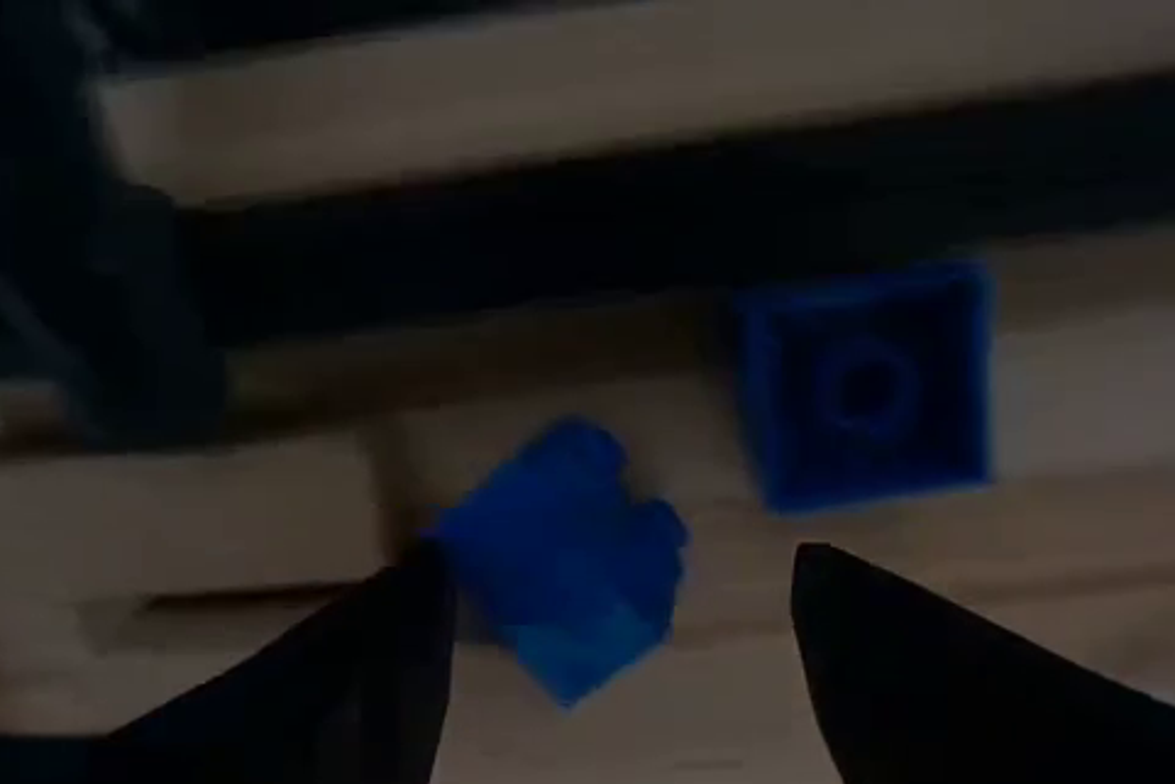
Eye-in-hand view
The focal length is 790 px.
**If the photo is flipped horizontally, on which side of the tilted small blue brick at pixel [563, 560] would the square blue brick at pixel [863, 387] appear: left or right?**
Left.

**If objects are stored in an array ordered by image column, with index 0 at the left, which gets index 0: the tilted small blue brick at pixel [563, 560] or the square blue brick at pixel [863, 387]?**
The tilted small blue brick.

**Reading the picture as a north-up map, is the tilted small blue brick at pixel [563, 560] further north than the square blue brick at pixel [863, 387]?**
No.

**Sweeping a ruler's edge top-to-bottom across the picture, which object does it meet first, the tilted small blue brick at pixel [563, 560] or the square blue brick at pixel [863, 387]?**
The square blue brick.

